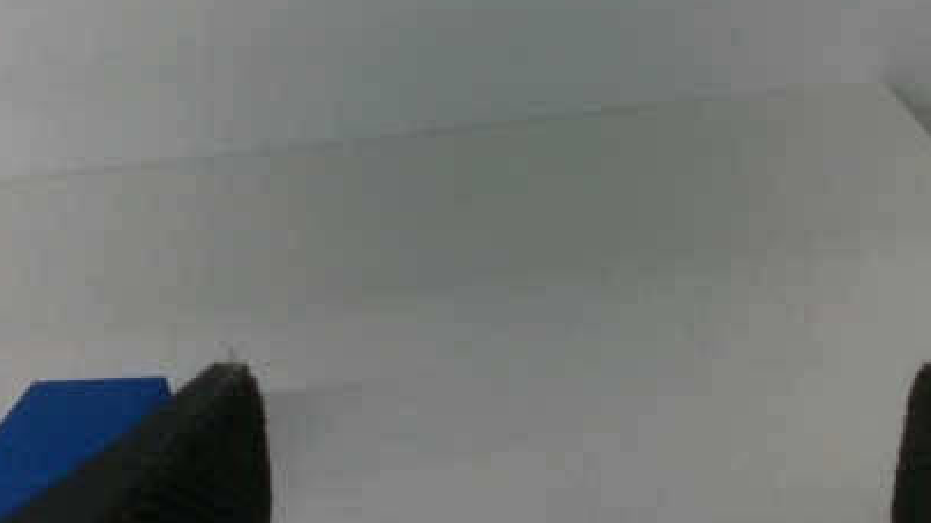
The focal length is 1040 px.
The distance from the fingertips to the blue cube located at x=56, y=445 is 27.6 cm.
